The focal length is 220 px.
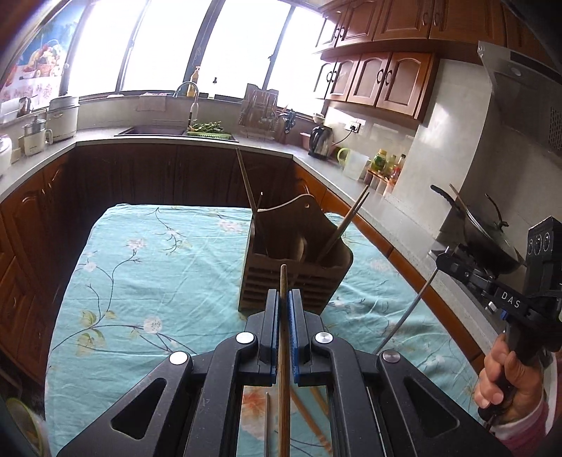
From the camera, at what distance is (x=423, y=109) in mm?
755

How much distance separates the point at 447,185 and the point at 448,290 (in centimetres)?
52.2

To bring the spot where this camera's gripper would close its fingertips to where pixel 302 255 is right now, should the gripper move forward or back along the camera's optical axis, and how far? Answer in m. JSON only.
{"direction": "forward", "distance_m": 0.173}

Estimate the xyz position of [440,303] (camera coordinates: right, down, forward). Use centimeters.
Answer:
(42.4, 16.9, 48.1)

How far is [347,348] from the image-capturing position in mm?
70

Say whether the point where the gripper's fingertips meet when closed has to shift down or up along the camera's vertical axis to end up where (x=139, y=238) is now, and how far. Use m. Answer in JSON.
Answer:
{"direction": "up", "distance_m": 0.042}

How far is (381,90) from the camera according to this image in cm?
94.1

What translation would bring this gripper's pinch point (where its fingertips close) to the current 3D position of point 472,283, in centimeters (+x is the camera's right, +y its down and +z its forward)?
(16.7, 0.3, 1.2)

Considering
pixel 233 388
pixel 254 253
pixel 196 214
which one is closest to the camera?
pixel 233 388

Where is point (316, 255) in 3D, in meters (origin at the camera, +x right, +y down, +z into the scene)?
(0.050, 0.023, 0.357)

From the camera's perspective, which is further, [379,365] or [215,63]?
[215,63]

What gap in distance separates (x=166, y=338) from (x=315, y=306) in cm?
24.3

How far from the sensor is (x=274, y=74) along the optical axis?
1.509 metres

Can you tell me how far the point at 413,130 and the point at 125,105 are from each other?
6.516 feet

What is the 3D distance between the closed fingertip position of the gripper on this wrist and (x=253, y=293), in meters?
0.209

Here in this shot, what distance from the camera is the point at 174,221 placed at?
1.530 ft

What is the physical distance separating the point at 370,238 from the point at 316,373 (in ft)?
2.464

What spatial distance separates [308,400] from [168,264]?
0.321 m

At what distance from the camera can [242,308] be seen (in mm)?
340

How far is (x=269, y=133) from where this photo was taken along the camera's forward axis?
5.107ft

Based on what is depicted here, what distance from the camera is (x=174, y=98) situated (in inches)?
47.73

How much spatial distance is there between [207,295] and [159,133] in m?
1.332

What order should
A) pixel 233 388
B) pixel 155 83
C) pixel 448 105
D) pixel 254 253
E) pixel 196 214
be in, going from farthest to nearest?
pixel 155 83 > pixel 448 105 > pixel 196 214 > pixel 254 253 > pixel 233 388

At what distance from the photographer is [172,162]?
3.481ft

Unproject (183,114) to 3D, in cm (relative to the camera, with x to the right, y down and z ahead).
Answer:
(-74.6, -93.7, 131.3)

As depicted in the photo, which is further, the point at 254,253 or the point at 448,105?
the point at 448,105

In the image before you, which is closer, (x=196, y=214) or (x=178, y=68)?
(x=196, y=214)
